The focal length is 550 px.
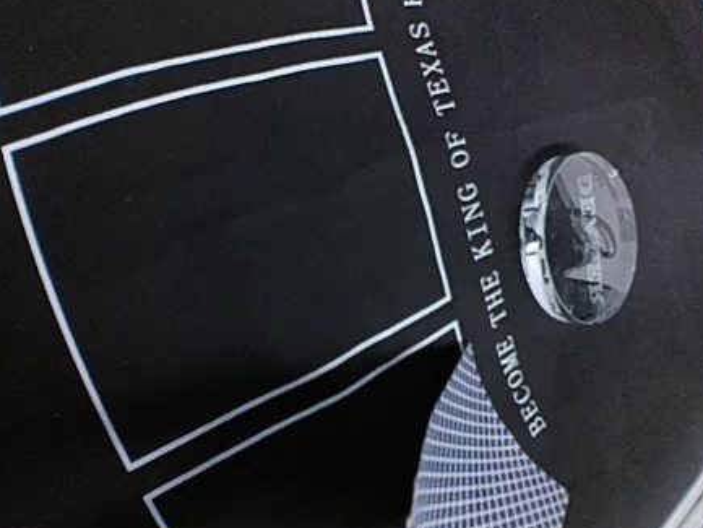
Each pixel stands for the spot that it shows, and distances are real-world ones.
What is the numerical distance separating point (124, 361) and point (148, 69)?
6.1 centimetres

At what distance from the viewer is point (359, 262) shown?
0.447ft

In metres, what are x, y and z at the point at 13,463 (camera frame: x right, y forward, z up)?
(-0.069, 0.092, -0.039)

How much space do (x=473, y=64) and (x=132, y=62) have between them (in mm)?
99

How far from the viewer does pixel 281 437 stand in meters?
0.124

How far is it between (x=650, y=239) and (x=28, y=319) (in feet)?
0.735

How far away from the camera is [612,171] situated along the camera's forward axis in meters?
0.185

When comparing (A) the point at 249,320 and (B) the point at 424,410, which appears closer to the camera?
(A) the point at 249,320

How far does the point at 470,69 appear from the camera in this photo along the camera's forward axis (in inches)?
6.19

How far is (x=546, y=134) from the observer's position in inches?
6.89

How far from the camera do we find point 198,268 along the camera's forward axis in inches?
4.54

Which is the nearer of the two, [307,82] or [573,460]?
[307,82]

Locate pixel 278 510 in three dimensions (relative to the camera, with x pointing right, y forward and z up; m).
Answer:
(-0.018, 0.122, -0.058)

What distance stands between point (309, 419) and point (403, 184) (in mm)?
64

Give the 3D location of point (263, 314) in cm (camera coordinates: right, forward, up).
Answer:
(-2.0, 12.3, -1.1)

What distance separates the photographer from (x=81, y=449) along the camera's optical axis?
3.94 inches

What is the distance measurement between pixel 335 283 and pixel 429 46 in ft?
0.242

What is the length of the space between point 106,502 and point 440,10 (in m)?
0.155

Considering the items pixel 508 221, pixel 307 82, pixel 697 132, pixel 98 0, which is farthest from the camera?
pixel 697 132

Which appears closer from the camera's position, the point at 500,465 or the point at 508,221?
the point at 500,465

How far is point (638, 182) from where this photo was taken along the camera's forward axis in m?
0.208

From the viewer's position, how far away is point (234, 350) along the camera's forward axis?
0.390ft

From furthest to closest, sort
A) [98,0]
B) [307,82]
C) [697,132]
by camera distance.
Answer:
[697,132] → [307,82] → [98,0]
